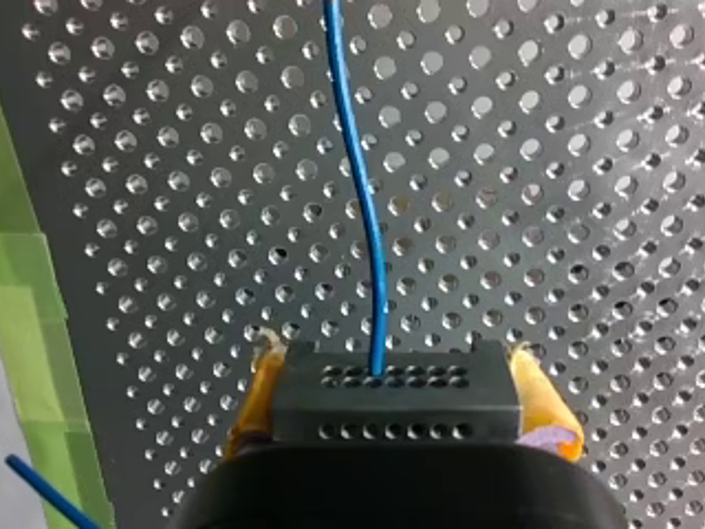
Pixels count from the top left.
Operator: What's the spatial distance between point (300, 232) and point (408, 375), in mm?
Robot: 207
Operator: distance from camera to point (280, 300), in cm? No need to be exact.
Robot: 33
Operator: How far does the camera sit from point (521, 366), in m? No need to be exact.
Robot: 0.12
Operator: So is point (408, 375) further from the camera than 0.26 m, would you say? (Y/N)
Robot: N
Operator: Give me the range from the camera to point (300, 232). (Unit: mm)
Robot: 314
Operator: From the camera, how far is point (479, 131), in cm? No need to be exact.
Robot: 29
